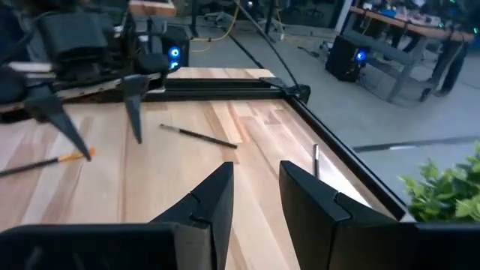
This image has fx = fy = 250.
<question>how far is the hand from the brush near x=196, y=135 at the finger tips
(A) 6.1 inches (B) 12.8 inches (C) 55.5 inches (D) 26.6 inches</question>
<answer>B</answer>
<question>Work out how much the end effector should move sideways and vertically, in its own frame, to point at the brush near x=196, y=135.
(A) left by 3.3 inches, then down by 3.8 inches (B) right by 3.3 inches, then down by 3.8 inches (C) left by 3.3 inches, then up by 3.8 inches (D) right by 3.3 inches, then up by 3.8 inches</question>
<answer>A</answer>
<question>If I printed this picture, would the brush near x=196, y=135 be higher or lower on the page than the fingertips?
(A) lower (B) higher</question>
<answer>B</answer>
